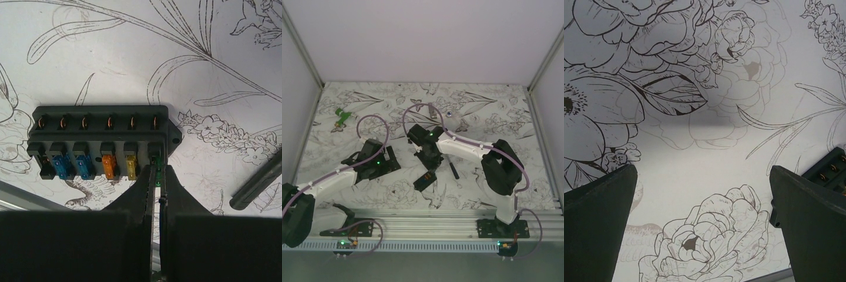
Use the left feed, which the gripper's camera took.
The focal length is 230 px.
The point at 161,97 and the fuse box @ 103,143 sit about two inches from each other.
The 3D distance between the point at 169,128 and the point at 98,49 comes to three inches.
Between the point at 74,212 and the point at 94,46, the object deeper in the scene is the point at 94,46.
The distance from the camera to the point at 169,128 is six inches.
The distance between the lens and the fuse box @ 103,143 is six inches.
Along the camera's viewing axis, the point at 161,97 is six inches out.
